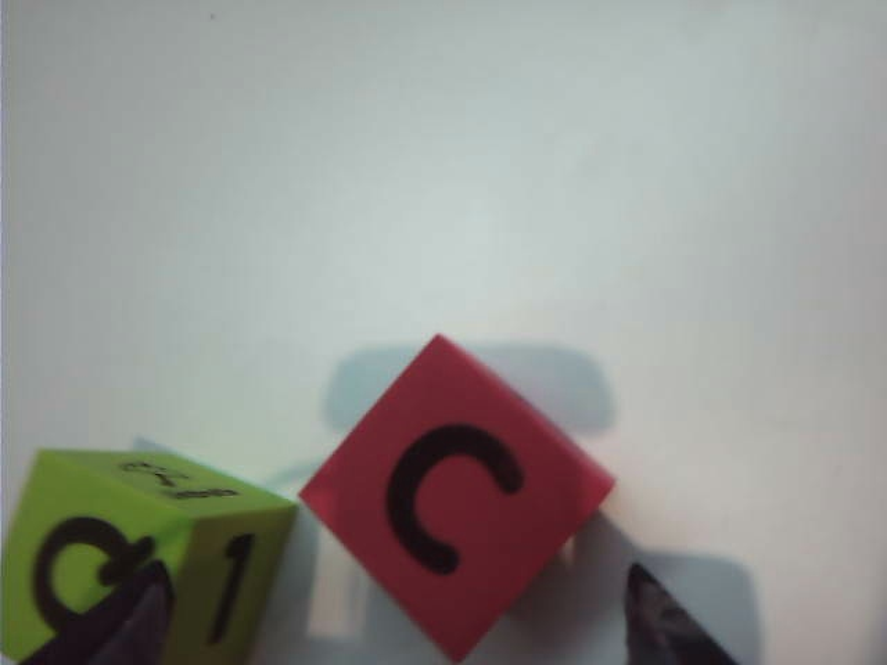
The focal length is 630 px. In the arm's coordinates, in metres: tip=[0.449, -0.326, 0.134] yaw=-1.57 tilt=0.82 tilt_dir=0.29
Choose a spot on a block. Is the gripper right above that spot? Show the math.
Block: pixel (453, 491)
Going straight down, the gripper lands at: (463, 566)
Offset right in the picture ≈ -0.002 m
Offset up in the picture ≈ 0.015 m
Picture right, in the arm's axes = (cos(yaw), sin(yaw)) = (cos(-1.57), sin(-1.57)) = (0.001, -1.000)
Picture up, in the arm's axes = (-sin(yaw), cos(yaw)) = (1.000, 0.001)
Move = offset right × picture right + offset up × picture up = -0.002 × (0.001, -1.000) + 0.015 × (1.000, 0.001) = (0.015, 0.002) m
New position = tip + move = (0.449, -0.326) + (0.015, 0.002) = (0.464, -0.324) m
Distance to move = √(0.015² + 0.002²) = 0.015 m
Lined up (within 0.02 m)? 0.015 < 0.02, so yes
